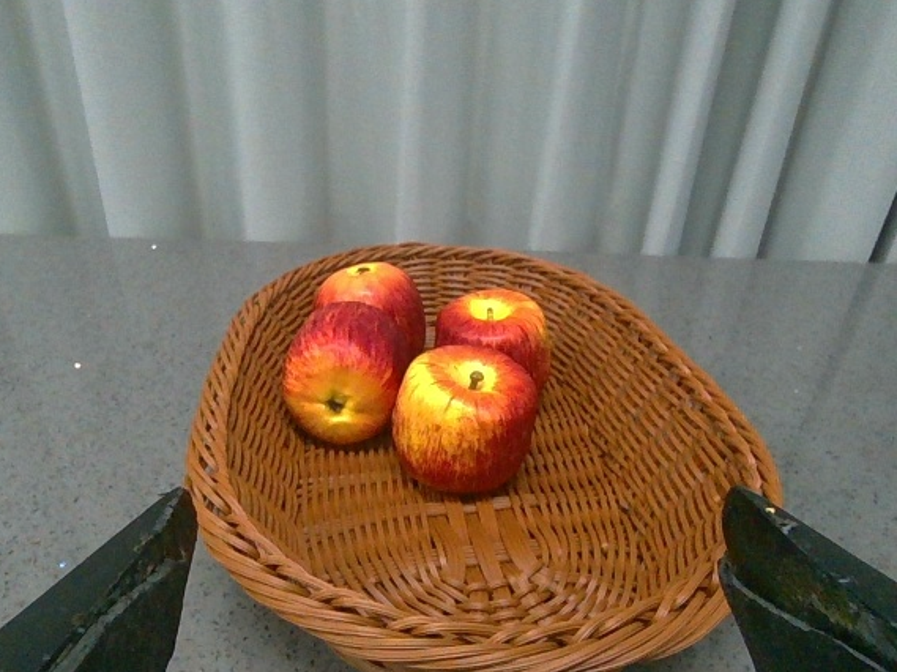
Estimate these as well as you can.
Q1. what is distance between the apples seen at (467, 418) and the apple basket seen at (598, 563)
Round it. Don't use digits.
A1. Eight centimetres

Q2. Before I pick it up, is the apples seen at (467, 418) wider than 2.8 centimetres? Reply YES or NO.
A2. YES

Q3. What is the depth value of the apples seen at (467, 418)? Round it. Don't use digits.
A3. Twenty-eight centimetres

